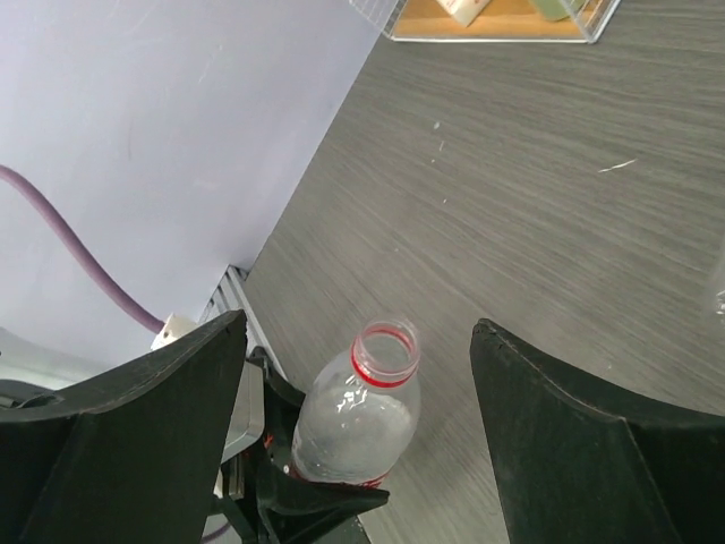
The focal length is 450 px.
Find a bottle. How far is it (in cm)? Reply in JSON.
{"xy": [360, 408], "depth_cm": 22.8}
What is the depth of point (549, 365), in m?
0.10
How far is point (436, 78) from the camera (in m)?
0.50
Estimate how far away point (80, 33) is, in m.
0.52
